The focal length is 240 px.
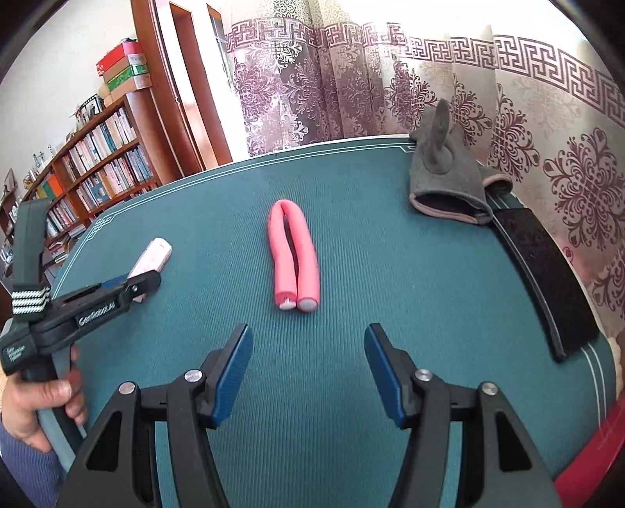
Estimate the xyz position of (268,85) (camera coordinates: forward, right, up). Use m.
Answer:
(0.311, -0.066, 0.301)

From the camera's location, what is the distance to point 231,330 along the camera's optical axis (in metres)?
0.169

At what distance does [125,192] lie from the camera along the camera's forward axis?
1.074 metres

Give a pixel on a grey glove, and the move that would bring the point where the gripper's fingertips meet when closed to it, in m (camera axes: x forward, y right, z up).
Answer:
(444, 184), offset (0.073, 0.137, 0.119)

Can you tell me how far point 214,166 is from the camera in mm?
1400

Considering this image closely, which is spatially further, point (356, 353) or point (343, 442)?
point (356, 353)

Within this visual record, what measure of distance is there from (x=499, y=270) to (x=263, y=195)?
268mm

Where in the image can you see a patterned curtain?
[565, 176]

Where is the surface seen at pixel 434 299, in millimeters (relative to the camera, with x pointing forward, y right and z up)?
(155, 91, -23)

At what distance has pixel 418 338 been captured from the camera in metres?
0.139

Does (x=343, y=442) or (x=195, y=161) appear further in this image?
(x=195, y=161)

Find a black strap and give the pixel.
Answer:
[543, 282]

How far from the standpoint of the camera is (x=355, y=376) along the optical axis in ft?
0.434

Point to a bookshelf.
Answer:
[106,164]

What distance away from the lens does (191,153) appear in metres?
1.172

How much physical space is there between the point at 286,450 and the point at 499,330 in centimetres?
16.1

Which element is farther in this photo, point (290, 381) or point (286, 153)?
point (286, 153)

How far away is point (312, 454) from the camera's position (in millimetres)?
104

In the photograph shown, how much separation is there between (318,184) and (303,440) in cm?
26.0

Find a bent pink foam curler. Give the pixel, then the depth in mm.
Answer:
(306, 265), 175 mm

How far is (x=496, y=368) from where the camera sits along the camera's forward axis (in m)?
0.110

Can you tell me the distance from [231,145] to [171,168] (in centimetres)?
137.9
